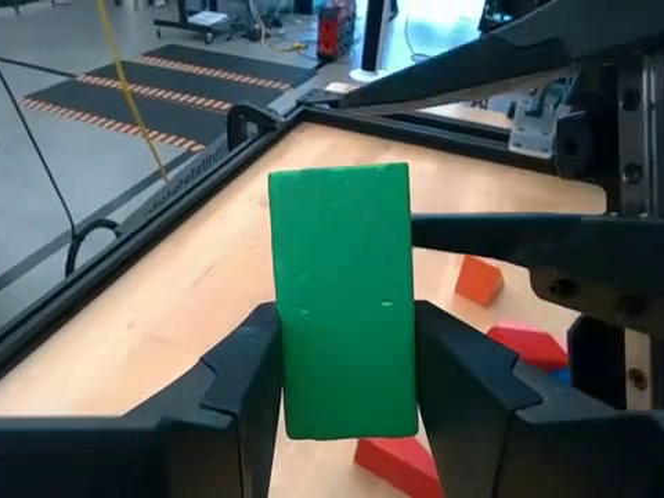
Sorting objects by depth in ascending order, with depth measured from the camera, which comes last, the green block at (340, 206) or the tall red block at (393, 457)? The tall red block
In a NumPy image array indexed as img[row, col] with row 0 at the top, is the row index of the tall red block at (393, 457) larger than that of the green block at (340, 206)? Yes
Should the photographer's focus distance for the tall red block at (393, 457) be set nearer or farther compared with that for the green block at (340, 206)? Farther
